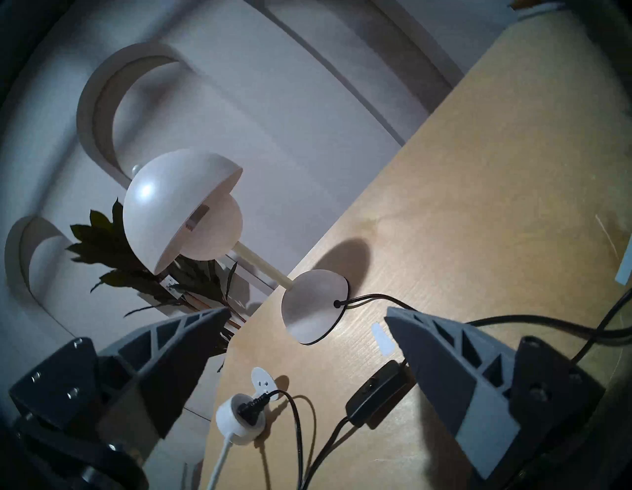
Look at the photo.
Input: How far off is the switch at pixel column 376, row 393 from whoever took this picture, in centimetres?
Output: 17 cm.
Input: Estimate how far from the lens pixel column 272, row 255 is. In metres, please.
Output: 1.75 m.
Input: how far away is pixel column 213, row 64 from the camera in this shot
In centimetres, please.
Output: 126 cm.
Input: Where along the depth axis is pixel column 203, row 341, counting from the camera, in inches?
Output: 3 in.
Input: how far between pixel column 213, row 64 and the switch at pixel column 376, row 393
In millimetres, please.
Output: 1722 mm.
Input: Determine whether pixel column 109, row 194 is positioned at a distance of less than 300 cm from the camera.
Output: Yes.
